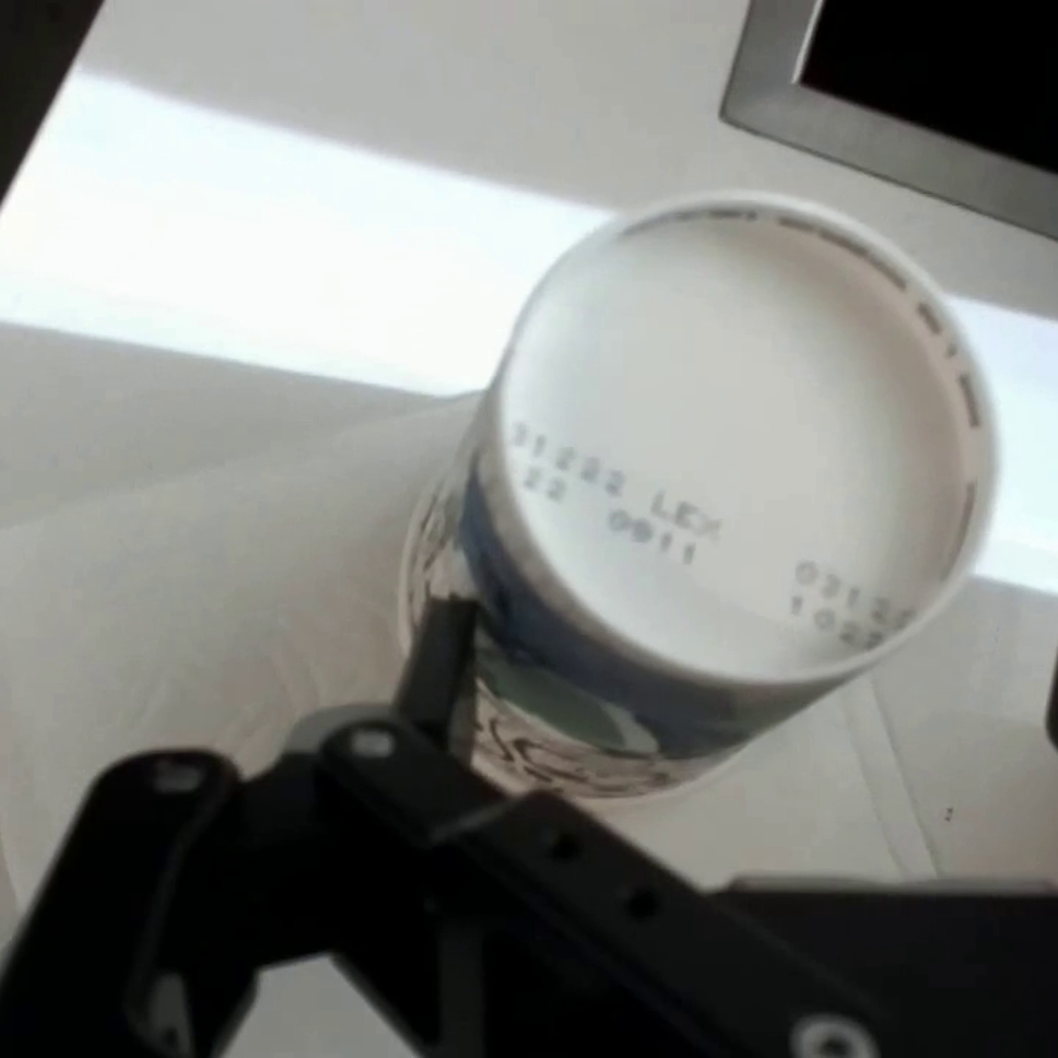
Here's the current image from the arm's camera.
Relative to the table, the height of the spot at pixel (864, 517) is 4.9 inches.
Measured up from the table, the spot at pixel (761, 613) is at 4.9 inches.
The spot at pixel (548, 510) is 4.9 inches above the table.
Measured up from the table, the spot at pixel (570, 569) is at 4.9 inches.
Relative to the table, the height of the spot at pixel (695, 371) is 4.9 inches.
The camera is 9.5 inches above the table.
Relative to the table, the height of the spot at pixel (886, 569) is 4.9 inches.
